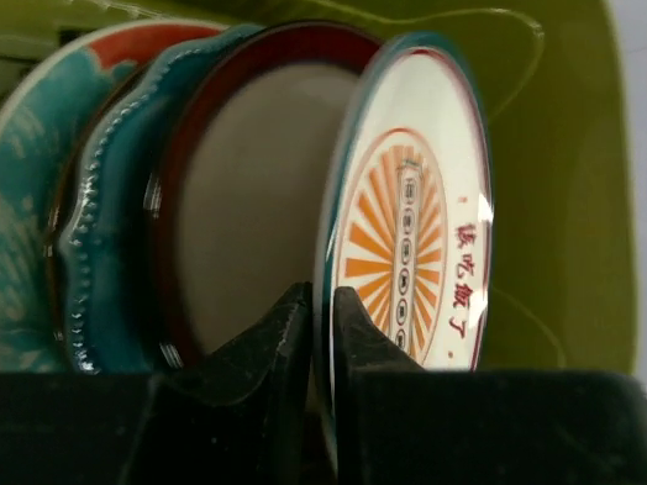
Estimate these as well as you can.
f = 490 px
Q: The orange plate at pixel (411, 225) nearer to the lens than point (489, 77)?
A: yes
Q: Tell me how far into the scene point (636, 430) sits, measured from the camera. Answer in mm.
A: 31 millimeters
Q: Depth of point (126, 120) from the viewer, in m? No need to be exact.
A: 0.17 meters
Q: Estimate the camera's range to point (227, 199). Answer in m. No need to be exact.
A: 0.18 meters
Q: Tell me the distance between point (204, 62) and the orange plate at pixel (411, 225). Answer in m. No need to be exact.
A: 0.11 meters
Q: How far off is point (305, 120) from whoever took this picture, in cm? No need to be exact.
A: 19 centimeters
